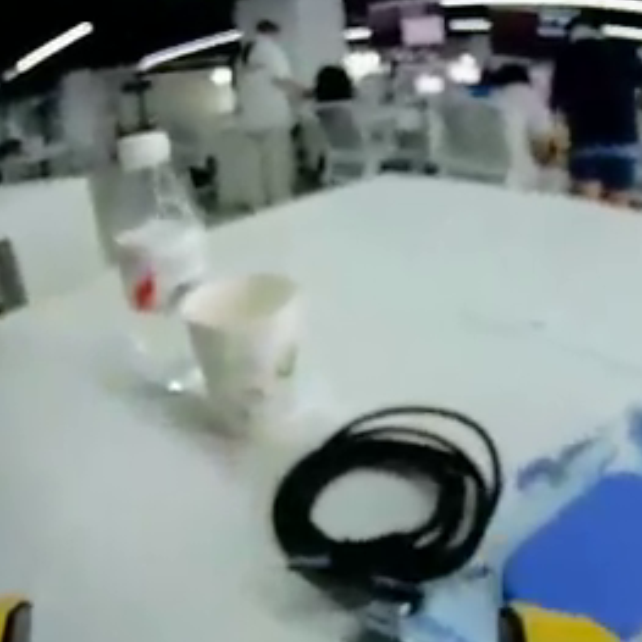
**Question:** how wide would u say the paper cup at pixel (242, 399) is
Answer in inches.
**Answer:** 2.2 inches.

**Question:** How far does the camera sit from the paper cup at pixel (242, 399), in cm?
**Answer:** 28.9 centimeters.

